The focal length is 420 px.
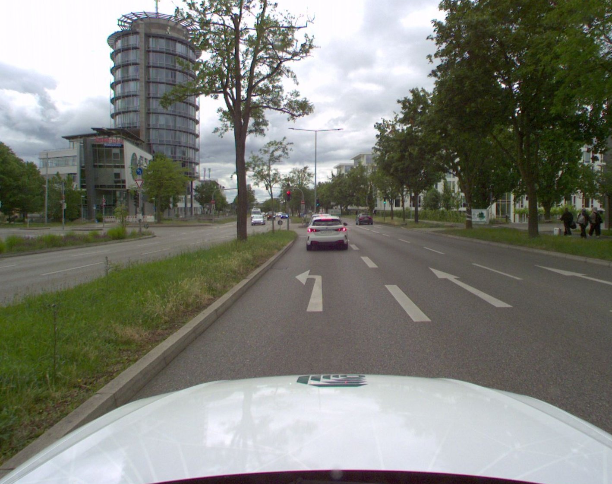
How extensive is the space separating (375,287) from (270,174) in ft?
60.4

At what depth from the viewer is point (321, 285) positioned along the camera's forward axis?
29.4 ft

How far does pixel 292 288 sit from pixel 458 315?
3696 mm

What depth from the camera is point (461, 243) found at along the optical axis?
19.7 metres

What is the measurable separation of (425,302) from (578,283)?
3784 millimetres

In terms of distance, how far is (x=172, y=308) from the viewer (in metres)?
6.41

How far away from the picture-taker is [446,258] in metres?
13.6

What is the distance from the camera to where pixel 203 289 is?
24.9 feet

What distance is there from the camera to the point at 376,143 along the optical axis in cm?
4157

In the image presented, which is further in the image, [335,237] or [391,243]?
[391,243]

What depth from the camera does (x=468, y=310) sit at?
254 inches

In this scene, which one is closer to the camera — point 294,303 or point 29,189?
point 294,303

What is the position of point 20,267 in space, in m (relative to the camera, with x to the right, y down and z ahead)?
(-9.53, 0.81, 14.62)

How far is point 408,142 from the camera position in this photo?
27.9m

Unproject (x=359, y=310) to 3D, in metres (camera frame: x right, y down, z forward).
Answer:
(0.85, 1.05, 6.55)

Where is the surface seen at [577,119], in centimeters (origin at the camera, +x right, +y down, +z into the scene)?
(1034, -458, 1513)

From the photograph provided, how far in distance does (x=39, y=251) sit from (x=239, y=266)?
15.3 m

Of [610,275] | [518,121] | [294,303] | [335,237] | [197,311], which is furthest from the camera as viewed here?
[518,121]

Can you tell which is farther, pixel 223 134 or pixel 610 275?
pixel 223 134

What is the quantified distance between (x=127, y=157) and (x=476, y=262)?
7629cm

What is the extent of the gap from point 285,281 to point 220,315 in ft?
10.7

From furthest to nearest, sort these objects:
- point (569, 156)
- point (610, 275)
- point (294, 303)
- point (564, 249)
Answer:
point (569, 156)
point (564, 249)
point (610, 275)
point (294, 303)

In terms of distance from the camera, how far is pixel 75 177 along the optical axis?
76.9 meters
